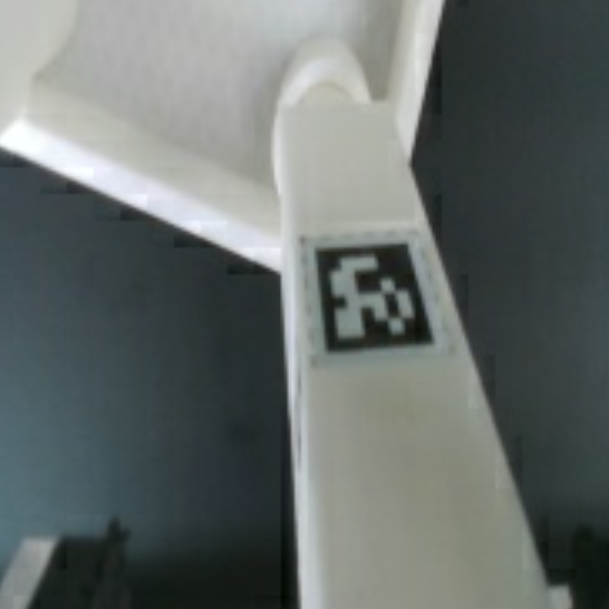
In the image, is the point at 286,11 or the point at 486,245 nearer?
the point at 286,11

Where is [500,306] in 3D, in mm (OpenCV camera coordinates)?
(77, 0, 207)

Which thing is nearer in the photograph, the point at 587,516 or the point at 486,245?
the point at 486,245

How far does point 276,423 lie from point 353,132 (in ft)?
0.33

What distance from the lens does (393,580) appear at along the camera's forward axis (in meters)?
0.07

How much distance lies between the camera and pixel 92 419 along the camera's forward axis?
0.720ft

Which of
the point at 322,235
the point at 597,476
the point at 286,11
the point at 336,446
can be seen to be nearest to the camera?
the point at 336,446

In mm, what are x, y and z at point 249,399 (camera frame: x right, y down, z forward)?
(-23, 22, 217)

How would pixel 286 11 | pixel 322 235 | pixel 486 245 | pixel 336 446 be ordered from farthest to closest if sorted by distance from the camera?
pixel 486 245
pixel 286 11
pixel 322 235
pixel 336 446

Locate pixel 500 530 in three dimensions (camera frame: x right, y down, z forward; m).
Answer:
(0.028, 0.018, 0.074)

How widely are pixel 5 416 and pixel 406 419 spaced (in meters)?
0.19

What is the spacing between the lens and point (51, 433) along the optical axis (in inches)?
8.71

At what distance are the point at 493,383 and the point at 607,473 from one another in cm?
5.7

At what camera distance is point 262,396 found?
0.711 feet

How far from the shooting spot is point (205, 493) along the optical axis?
0.747 feet

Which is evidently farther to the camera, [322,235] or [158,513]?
[158,513]

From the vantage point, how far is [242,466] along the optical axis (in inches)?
8.84

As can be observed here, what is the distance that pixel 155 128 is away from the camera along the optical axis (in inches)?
7.46

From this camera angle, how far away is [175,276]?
0.20 m

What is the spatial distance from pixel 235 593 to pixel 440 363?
0.17 m

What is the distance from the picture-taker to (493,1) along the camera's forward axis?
18.0 centimetres

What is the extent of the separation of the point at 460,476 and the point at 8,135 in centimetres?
14.0

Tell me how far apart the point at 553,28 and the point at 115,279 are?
6.61 inches
